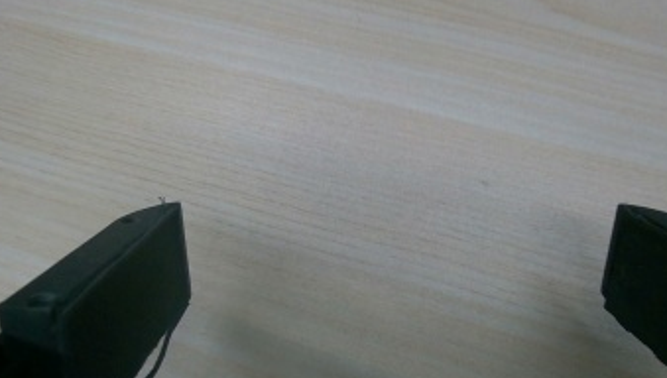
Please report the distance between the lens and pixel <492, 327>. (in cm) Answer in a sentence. Seen from the camera, pixel <492, 327> lies at a depth of 10.2 cm.
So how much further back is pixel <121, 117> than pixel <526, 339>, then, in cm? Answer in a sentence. From the camera, pixel <121, 117> is more distant than pixel <526, 339> by 3.9 cm.
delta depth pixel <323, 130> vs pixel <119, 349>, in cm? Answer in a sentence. Pixel <323, 130> is farther from the camera than pixel <119, 349> by 6.5 cm.
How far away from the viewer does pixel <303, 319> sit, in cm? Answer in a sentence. Pixel <303, 319> lies at roughly 10.7 cm from the camera.
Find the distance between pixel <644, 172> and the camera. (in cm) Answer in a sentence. As far as I can tell, pixel <644, 172> is 11.5 cm from the camera.
